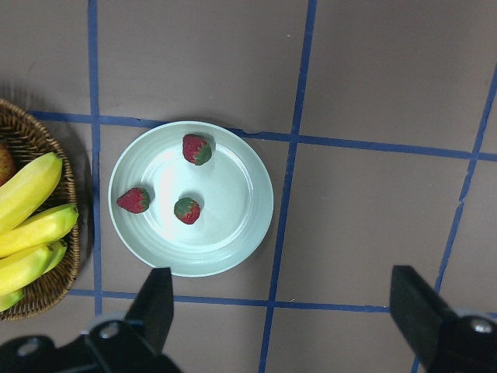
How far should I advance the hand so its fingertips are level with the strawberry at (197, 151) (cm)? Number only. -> 26.2
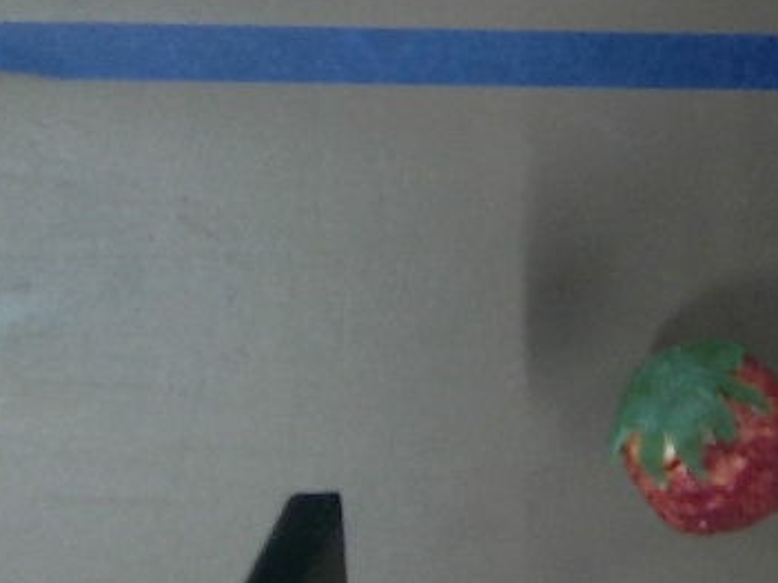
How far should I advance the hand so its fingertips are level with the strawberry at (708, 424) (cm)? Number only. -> 0.6
